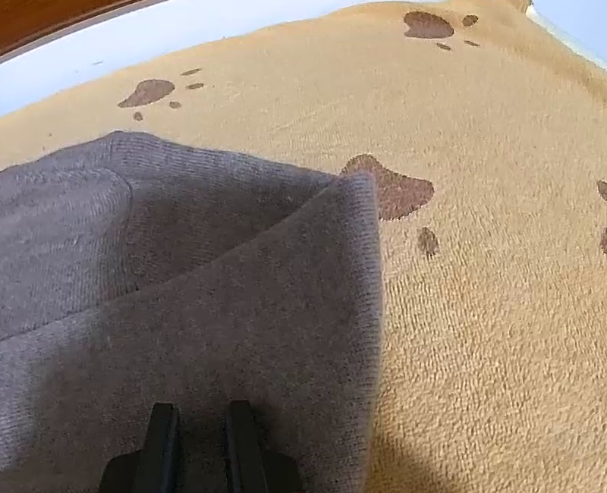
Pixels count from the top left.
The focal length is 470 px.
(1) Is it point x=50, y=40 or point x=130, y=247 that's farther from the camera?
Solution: Point x=50, y=40.
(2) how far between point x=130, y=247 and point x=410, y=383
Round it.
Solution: 11cm.
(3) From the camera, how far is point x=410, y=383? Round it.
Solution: 13cm.
